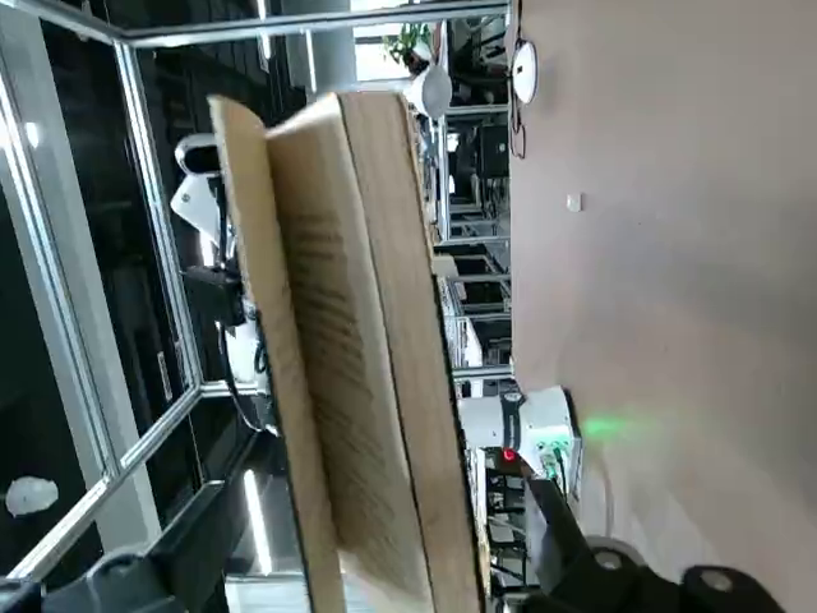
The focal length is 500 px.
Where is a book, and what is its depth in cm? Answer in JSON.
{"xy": [322, 185], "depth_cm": 14.5}
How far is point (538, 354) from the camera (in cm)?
135.9
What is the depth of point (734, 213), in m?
0.48
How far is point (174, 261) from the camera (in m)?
1.70
